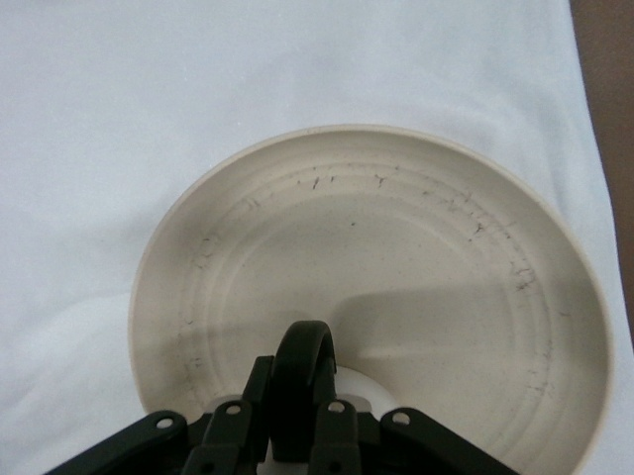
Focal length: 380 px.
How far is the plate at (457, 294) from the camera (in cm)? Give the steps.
Physical size: about 22.2 cm
Edges: (146, 251), (606, 323)
Size in pixels = sqrt((606 - 146)^2 + (323 - 251)^2) = 466 px
Distance = focal length * physical size / size in pixels = 380 * 22.2 / 466 = 18.1 cm
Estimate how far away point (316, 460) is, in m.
0.09
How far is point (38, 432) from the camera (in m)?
0.25
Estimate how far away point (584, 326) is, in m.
0.17
